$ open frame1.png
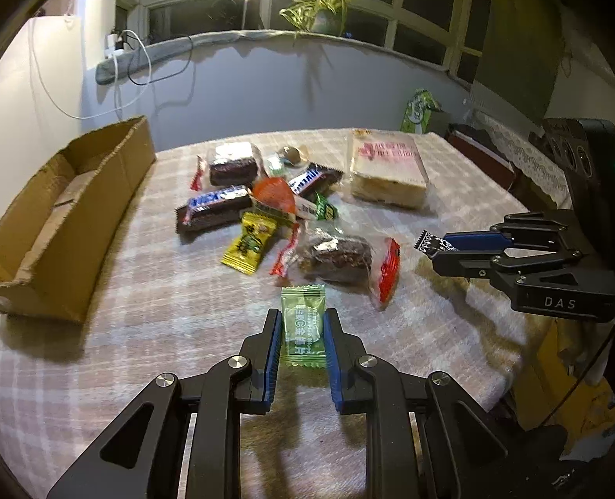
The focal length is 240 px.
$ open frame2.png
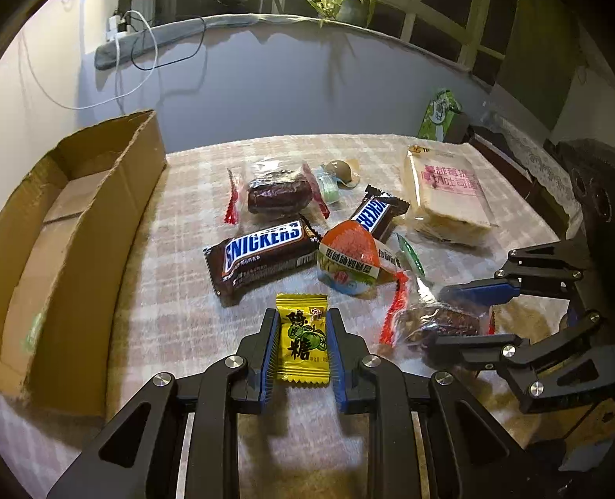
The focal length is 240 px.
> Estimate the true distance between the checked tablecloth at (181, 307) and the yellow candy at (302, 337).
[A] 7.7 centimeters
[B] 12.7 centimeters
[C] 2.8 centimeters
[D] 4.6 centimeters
A
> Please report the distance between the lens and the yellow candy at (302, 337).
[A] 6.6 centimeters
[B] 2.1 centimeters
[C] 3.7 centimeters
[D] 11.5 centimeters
D
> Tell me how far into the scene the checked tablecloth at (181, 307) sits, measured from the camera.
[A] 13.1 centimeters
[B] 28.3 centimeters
A
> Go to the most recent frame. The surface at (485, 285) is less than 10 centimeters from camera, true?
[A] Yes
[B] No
B
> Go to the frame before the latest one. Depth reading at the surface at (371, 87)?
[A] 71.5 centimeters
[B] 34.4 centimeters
A
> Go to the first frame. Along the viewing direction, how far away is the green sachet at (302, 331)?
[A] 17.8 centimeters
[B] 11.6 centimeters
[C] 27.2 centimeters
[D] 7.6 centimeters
B
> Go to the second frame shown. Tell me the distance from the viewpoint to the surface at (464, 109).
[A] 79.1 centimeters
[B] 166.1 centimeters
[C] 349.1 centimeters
A
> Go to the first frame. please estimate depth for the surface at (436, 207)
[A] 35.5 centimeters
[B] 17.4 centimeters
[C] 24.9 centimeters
C
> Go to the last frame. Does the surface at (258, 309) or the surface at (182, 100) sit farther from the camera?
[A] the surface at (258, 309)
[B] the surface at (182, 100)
B
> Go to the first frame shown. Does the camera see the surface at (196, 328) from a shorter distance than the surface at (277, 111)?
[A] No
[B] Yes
B
